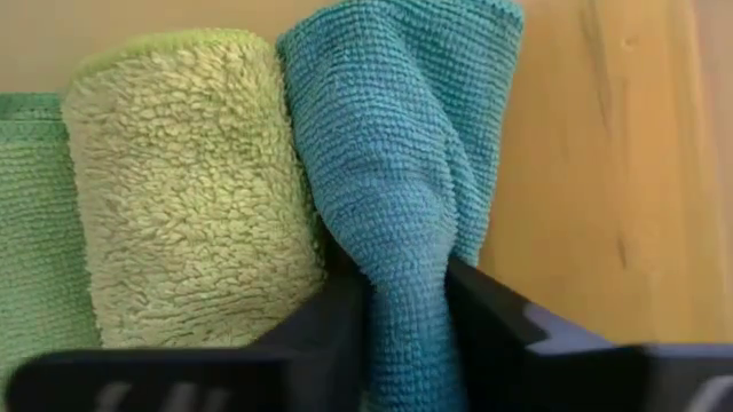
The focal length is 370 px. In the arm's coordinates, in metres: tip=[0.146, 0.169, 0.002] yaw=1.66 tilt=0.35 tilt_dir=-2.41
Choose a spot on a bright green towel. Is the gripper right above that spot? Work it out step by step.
Bright green towel: at (33, 218)
Spot straight below the gripper: (404, 270)
Error right in the image: about -0.109 m
Error up in the image: about 0.016 m
Image right, in the arm's axes = (cos(yaw), sin(yaw)) = (cos(1.66), sin(1.66)) = (-0.089, 0.996)
Image up, in the arm's axes = (-sin(yaw), cos(yaw)) = (-0.996, -0.089)
Move = error right * image right + error up * image up = -0.109 * (-0.089, 0.996) + 0.016 * (-0.996, -0.089) = (-0.006, -0.110) m
Target = tip + move = (0.146, 0.169) + (-0.006, -0.110) = (0.140, 0.059) m
Length of the move = sqrt((-0.006)^2 + (-0.110)^2) = 0.110 m
Lined up (within 0.02 m)? 0.110 >= 0.02, so no
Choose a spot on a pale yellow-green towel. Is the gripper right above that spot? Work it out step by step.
Pale yellow-green towel: at (188, 188)
Spot straight below the gripper: (404, 270)
Error right in the image: about -0.049 m
Error up in the image: about 0.024 m
Image right, in the arm's axes = (cos(yaw), sin(yaw)) = (cos(1.66), sin(1.66)) = (-0.089, 0.996)
Image up, in the arm's axes = (-sin(yaw), cos(yaw)) = (-0.996, -0.089)
Move = error right * image right + error up * image up = -0.049 * (-0.089, 0.996) + 0.024 * (-0.996, -0.089) = (-0.020, -0.051) m
Target = tip + move = (0.146, 0.169) + (-0.020, -0.051) = (0.126, 0.118) m
Length of the move = sqrt((-0.020)^2 + (-0.051)^2) = 0.055 m
Lined up (within 0.02 m)? 0.055 >= 0.02, so no
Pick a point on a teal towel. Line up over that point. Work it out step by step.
Teal towel: at (400, 182)
Spot straight below the gripper: (404, 270)
Error right in the image: about 0.001 m
Error up in the image: about 0.026 m
Image right, in the arm's axes = (cos(yaw), sin(yaw)) = (cos(1.66), sin(1.66)) = (-0.089, 0.996)
Image up, in the arm's axes = (-sin(yaw), cos(yaw)) = (-0.996, -0.089)
Move = error right * image right + error up * image up = 0.001 * (-0.089, 0.996) + 0.026 * (-0.996, -0.089) = (-0.026, -0.001) m
Target = tip + move = (0.146, 0.169) + (-0.026, -0.001) = (0.120, 0.168) m
Length of the move = sqrt((-0.026)^2 + (-0.001)^2) = 0.026 m
Lined up before the move (within 0.02 m)? 0.026 >= 0.02, so no
